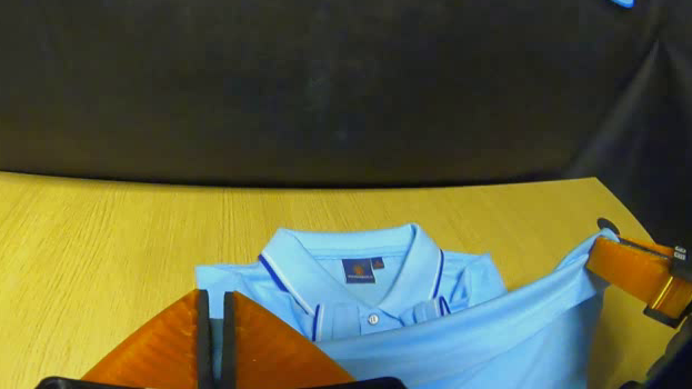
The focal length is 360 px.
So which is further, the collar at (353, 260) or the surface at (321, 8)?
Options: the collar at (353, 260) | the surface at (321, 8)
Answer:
the collar at (353, 260)
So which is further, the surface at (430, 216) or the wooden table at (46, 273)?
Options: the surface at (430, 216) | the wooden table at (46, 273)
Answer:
the surface at (430, 216)
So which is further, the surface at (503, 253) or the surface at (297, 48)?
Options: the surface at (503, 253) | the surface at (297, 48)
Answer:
the surface at (503, 253)
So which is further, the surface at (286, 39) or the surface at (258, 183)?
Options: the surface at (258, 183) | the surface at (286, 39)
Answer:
the surface at (258, 183)
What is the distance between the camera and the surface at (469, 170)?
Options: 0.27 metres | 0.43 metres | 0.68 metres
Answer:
0.43 metres
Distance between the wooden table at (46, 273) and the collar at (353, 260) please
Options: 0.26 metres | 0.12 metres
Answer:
0.26 metres
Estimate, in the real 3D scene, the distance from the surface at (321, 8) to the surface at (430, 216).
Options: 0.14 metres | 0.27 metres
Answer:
0.27 metres
